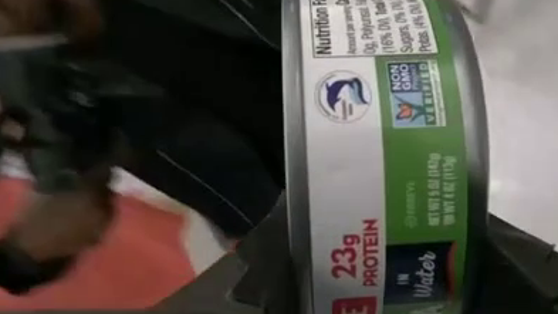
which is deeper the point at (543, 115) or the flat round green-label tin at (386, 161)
Probably the point at (543, 115).
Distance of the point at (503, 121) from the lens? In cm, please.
Estimated at 35.7 cm.
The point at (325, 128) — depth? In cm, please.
Roughly 7.4 cm from the viewpoint.
